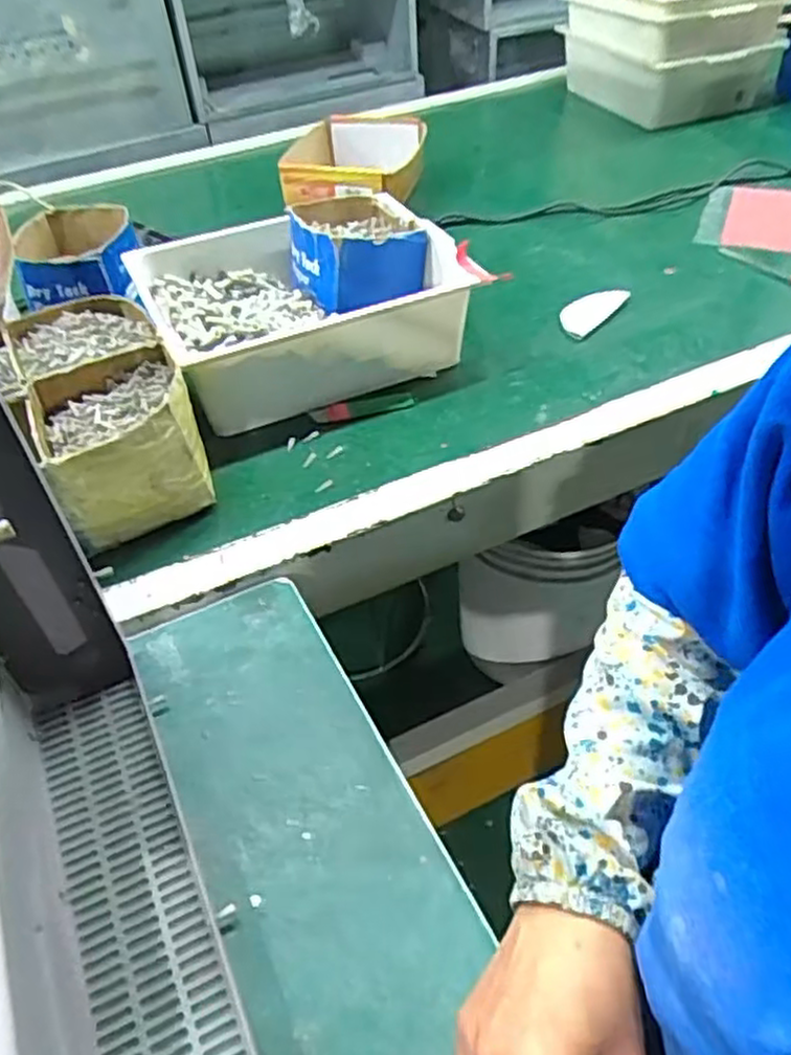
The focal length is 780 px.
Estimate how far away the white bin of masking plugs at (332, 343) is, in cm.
95.2
